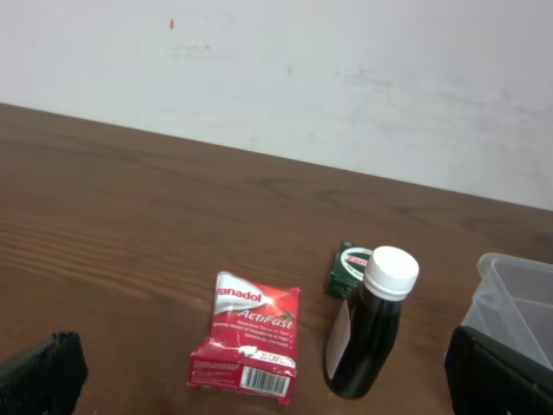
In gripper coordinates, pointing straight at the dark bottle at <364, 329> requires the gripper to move down.
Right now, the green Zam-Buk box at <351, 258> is 29.2 centimeters from the gripper tips.
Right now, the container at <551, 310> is 29.8 centimeters from the gripper tips.
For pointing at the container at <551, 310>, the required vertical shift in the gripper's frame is down.
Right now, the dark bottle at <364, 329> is 16.5 centimeters from the gripper tips.
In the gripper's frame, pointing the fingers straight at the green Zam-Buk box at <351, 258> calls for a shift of 9.2 centimeters right and 13.1 centimeters down.
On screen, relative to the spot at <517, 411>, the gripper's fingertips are higher.
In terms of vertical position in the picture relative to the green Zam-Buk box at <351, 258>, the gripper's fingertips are further down.
